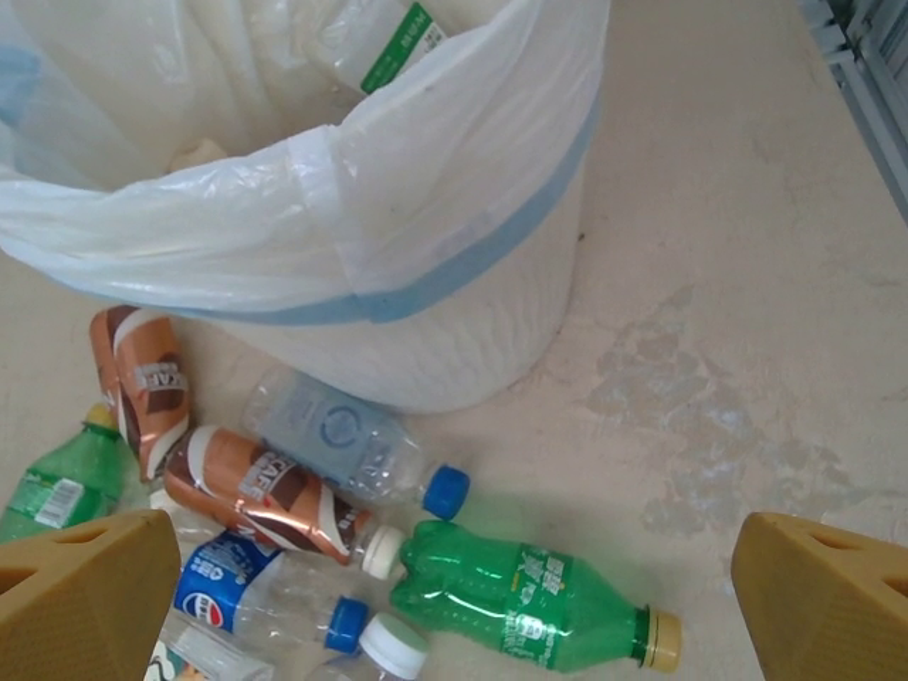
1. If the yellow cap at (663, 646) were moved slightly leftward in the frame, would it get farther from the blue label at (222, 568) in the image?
No.
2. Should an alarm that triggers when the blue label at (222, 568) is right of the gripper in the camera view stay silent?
Yes.
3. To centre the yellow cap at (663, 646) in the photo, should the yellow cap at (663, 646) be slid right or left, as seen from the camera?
Left.
